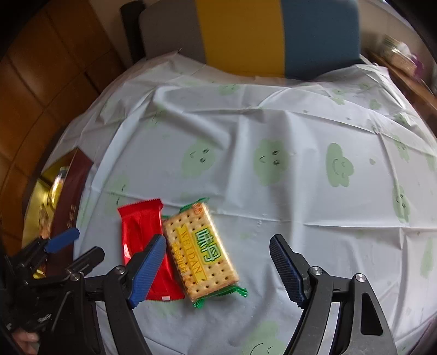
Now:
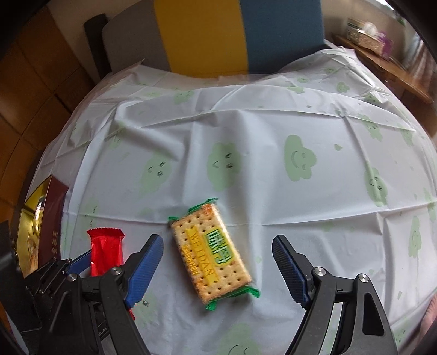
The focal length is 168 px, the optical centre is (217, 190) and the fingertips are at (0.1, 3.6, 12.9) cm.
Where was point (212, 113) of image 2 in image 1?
[260, 109]
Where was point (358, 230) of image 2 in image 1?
[383, 242]
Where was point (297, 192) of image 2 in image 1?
[336, 198]
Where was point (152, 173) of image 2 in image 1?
[194, 158]
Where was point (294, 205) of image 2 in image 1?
[332, 209]
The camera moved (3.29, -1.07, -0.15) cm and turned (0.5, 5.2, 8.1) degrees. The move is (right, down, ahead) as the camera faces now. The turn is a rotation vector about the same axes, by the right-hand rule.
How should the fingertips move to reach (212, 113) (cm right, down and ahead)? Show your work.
Match in image 1: (260, 109)
Lens distortion: too large to triangulate
Depth: about 23.8 cm
Right of the camera: about -0.6 cm
Down from the camera: about -11.9 cm
Offset = (right, down, depth) - fingertips = (-0.6, -11.9, 23.8) - (0.1, 3.6, 12.9) = (-0.7, -15.5, 10.9) cm
Between the fingers? no
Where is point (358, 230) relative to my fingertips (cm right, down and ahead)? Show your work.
Match in image 1: (383, 242)
Lens distortion: too large to triangulate
Depth: about 13.6 cm
Right of the camera: about 16.0 cm
Down from the camera: about 4.5 cm
Offset = (right, down, depth) - fingertips = (16.0, 4.5, 13.6) - (0.1, 3.6, 12.9) = (15.9, 0.9, 0.7) cm
Between the fingers? no
